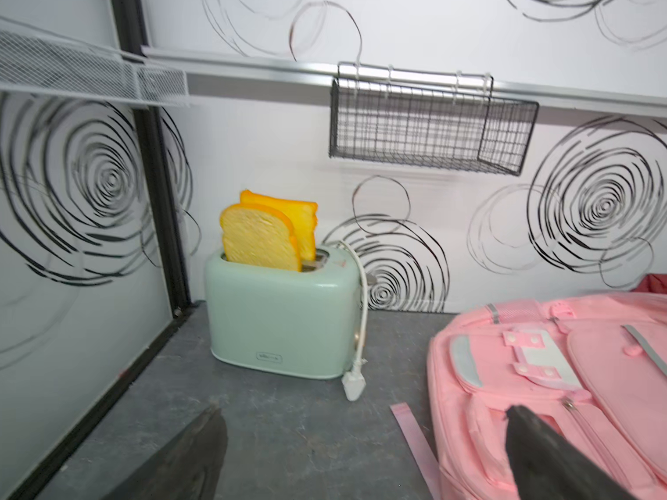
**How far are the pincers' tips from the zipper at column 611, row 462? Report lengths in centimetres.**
33 centimetres

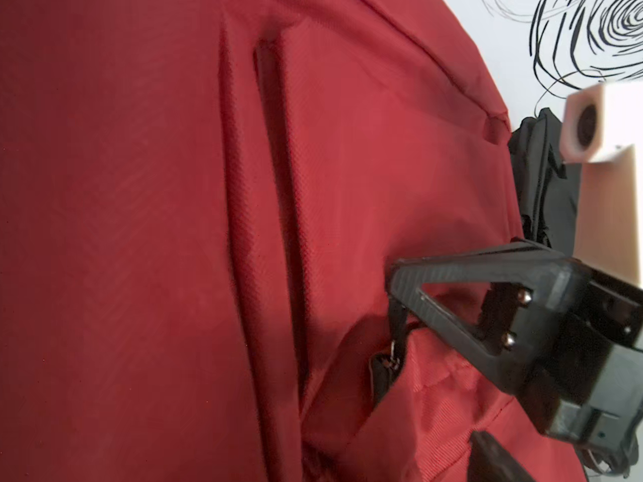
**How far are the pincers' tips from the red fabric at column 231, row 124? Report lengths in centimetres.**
10 centimetres

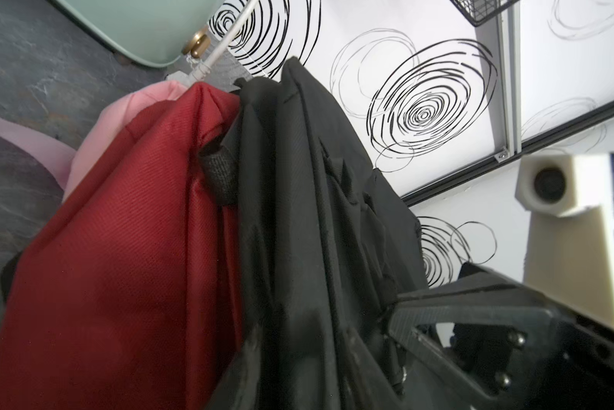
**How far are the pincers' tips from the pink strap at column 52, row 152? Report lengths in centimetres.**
19 centimetres

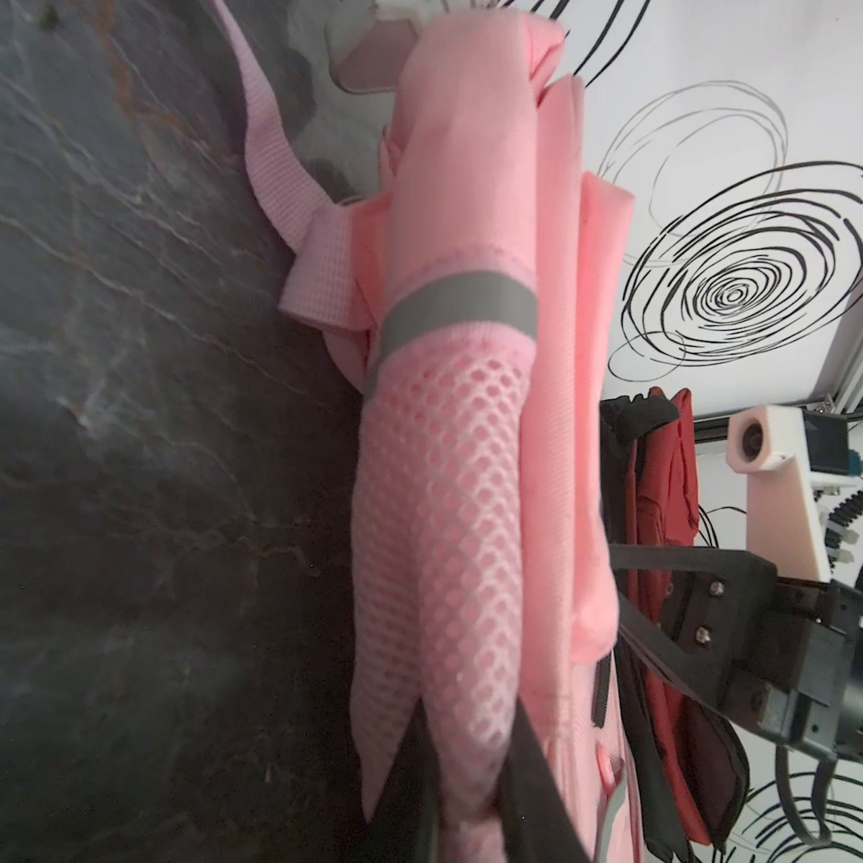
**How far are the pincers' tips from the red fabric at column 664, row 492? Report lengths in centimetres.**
39 centimetres

